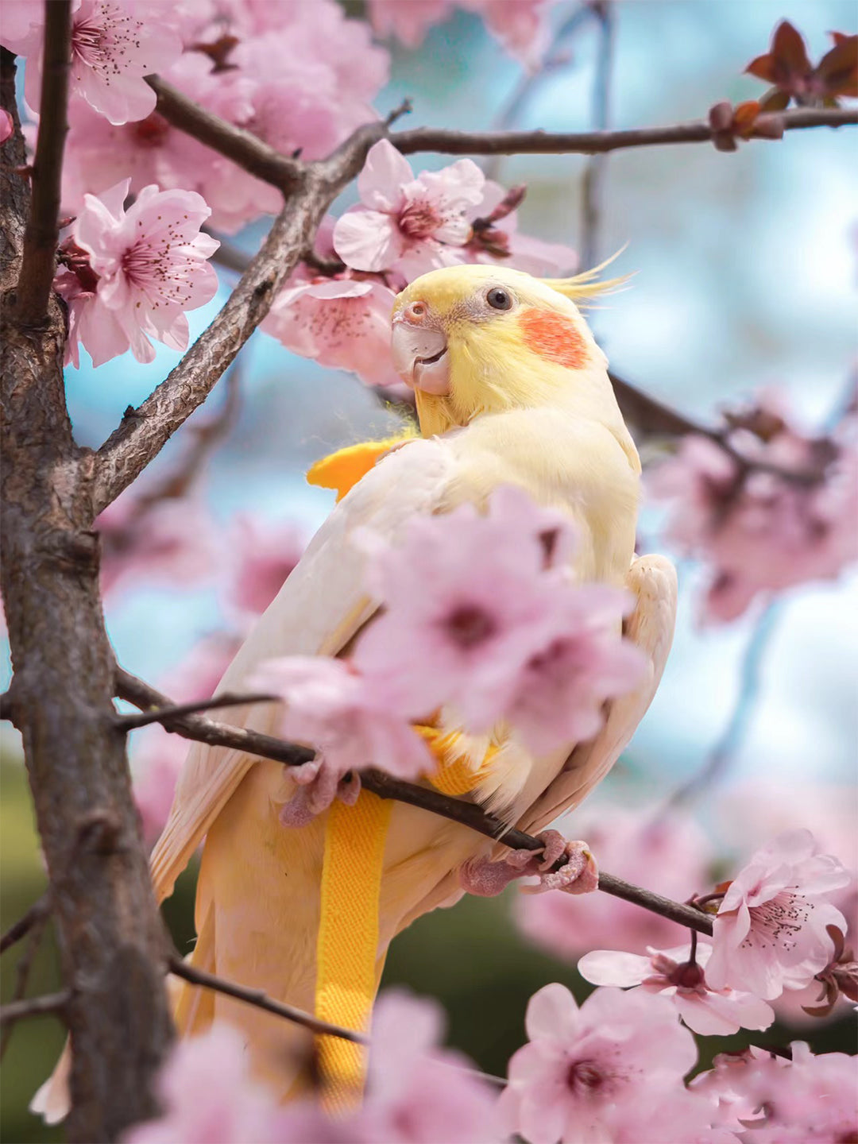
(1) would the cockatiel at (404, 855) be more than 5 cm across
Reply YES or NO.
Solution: YES.
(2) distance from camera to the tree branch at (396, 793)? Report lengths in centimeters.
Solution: About 38.2 cm.
